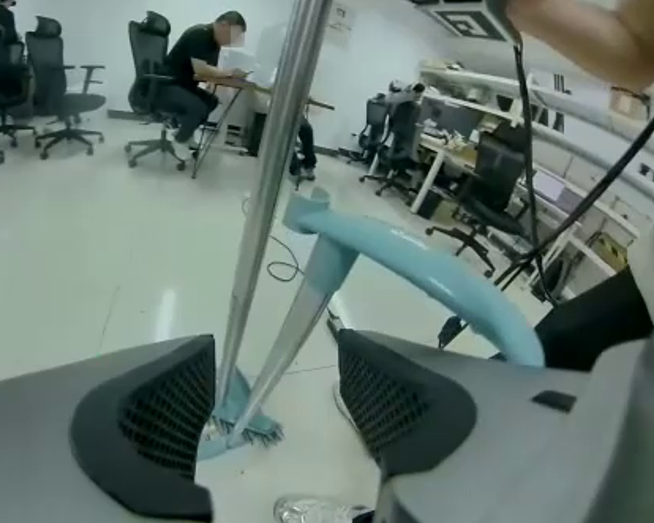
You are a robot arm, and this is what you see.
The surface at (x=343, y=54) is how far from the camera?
2.56m
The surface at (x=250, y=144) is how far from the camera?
2.19m
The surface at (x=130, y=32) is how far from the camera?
0.79m
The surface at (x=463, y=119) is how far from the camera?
2.89m
